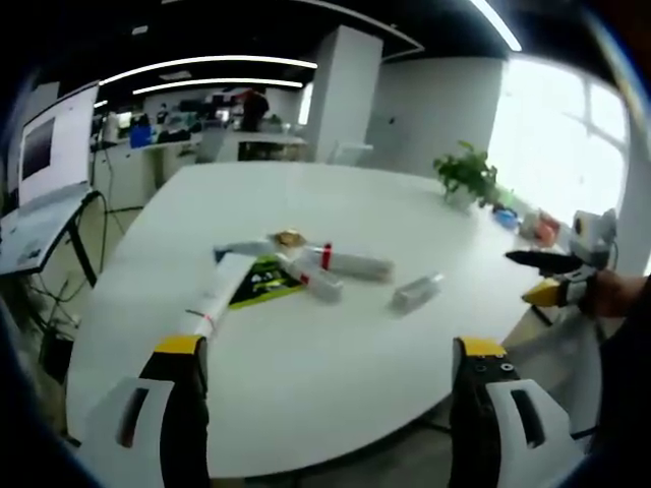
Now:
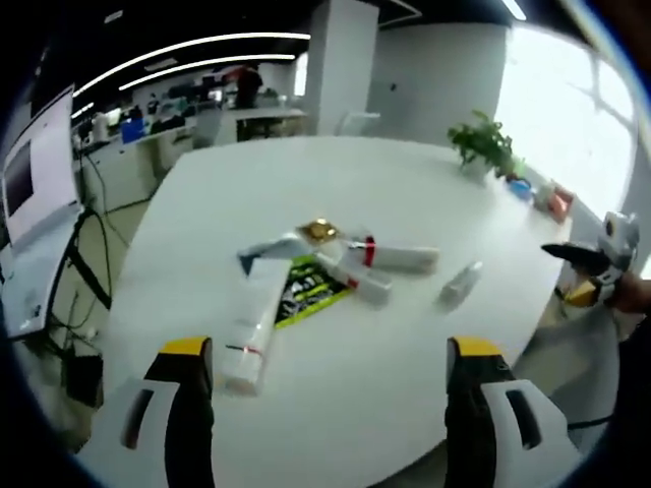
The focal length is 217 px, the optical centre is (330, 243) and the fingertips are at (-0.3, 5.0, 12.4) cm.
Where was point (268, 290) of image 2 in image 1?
[229, 278]
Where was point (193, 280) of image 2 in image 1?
[172, 265]
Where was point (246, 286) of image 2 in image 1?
[213, 273]
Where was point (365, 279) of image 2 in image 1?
[317, 277]
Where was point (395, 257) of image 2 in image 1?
[349, 263]
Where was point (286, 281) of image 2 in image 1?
[247, 272]
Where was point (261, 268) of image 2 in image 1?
[229, 261]
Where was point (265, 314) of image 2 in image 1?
[222, 296]
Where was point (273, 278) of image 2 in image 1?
[236, 269]
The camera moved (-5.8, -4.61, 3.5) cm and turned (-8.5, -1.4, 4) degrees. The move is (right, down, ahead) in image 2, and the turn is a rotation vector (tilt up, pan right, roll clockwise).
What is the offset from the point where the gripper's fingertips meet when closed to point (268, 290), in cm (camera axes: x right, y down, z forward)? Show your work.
In image 1: (229, 278)
Lens distortion: small
With the camera's turn undone = (229, 278) rotated by (8.5, 1.4, -4) degrees = (238, 252)
Shift in y = 252 - 290 = -38 px
Pixels from centre = 252 - 243 = 9 px
Depth = (focal length * move down - pixels from centre * move ahead) / shift = (217 * (-4.61) - 9 * 3.5) / (-38) = (-1000.37 - 31.5) / (-38) = -1031.87 / (-38) = 27.2 cm
Right of the camera ≈ -8.2 cm
Down from the camera ≈ 6.2 cm
From the fingertips = (right, down, depth) - fingertips = (-8.2, 6.2, 27.2) - (-0.3, 5.0, 12.4) = (-7.9, 1.2, 14.8) cm
Between the fingers? no
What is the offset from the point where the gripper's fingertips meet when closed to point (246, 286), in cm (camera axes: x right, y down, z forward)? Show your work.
In image 1: (213, 273)
Lens distortion: noticeable, but triangulation still works here
With the camera's turn undone = (213, 273) rotated by (8.5, 1.4, -4) degrees = (222, 248)
Shift in y = 248 - 286 = -38 px
Pixels from centre = 248 - 243 = 5 px
Depth = (focal length * move down - pixels from centre * move ahead) / shift = (217 * (-4.61) - 5 * 3.5) / (-38) = (-1000.37 - 17.5) / (-38) = -1017.87 / (-38) = 26.8 cm
Right of the camera ≈ -11.1 cm
Down from the camera ≈ 5.7 cm
From the fingertips = (right, down, depth) - fingertips = (-11.1, 5.7, 26.8) - (-0.3, 5.0, 12.4) = (-10.8, 0.7, 14.4) cm
Between the fingers? no
